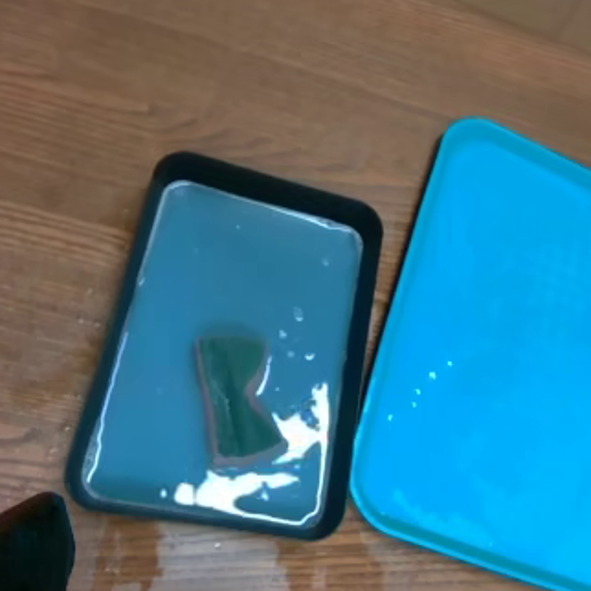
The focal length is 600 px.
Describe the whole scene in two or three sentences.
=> A dark-rimmed rectangular tray holding cloudy, bluish liquid sits on a wet wooden surface, with a green sponge, narrowed in the middle, in the liquid. To its right is a bright blue tray with a few droplets on it, partly cut off by the edge of the photo. A dark object, likely part of the gripper, shows at the lower left.
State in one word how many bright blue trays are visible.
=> One
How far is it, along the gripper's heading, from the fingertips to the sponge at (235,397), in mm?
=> 307 mm.
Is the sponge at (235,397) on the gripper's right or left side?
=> Left.
